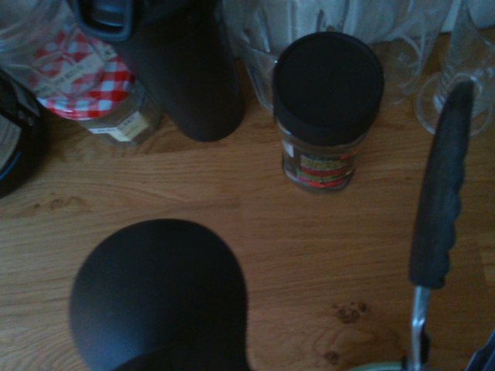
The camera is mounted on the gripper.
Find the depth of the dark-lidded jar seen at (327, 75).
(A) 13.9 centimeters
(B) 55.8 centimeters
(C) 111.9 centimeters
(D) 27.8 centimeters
D
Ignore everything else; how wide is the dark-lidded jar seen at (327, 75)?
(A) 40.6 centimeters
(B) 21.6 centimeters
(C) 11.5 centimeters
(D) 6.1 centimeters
D
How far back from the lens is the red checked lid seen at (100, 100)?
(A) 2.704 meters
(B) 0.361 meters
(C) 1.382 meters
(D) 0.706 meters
B
